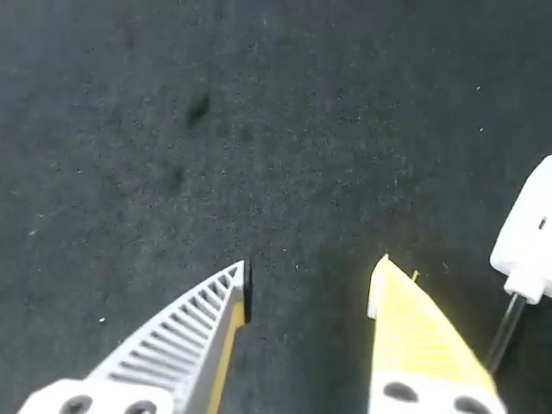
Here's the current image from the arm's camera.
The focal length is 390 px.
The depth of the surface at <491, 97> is 7.4 inches.
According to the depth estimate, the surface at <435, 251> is 6.6 inches from the camera.
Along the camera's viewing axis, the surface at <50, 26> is 9.9 inches out.
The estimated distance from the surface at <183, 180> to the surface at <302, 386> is 4.3 inches.
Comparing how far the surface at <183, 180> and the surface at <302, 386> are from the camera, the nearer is the surface at <302, 386>.
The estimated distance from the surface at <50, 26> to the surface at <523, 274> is 11.5 inches.
